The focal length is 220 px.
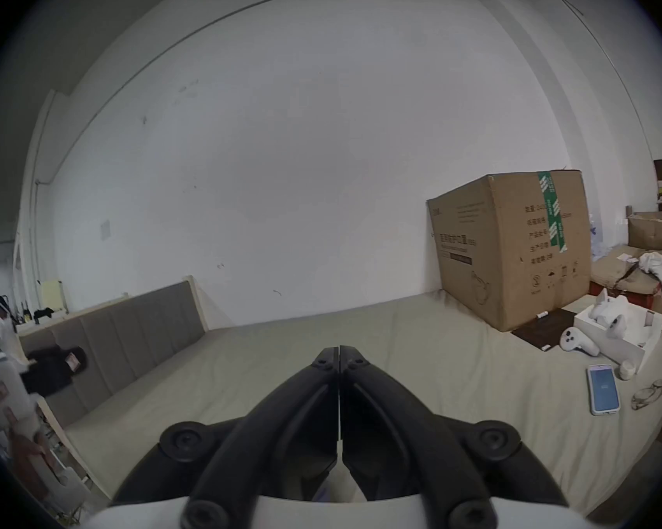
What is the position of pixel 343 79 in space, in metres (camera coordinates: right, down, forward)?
(0.071, -1.133, 1.040)

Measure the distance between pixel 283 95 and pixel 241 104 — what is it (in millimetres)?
290

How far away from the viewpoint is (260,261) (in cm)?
124.2

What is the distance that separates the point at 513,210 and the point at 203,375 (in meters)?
1.225

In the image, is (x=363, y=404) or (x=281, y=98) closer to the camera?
(x=363, y=404)

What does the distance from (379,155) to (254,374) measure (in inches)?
46.95

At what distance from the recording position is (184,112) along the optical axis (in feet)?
3.802

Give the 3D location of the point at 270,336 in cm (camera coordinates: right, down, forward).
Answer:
(-30.0, 35.8, 103.7)

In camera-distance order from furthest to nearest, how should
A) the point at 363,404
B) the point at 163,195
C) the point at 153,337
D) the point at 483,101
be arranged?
the point at 163,195
the point at 483,101
the point at 153,337
the point at 363,404

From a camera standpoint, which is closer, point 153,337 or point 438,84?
point 153,337

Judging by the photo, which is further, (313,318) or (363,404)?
(313,318)

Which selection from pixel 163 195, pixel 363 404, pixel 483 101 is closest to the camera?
pixel 363 404

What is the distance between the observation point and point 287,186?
1.169m

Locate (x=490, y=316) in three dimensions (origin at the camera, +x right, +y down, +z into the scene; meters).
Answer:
(0.560, 0.188, 0.631)

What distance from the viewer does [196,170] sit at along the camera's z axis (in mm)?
1209

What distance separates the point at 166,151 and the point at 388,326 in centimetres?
187.4

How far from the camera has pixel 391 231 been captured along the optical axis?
1149 mm

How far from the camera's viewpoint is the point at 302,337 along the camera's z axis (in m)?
0.958

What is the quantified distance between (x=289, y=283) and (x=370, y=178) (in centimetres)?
73.7

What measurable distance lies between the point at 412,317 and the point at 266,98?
4.930ft

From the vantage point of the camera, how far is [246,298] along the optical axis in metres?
1.284

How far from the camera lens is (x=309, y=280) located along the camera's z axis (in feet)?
4.028

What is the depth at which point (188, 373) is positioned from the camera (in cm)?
72.5
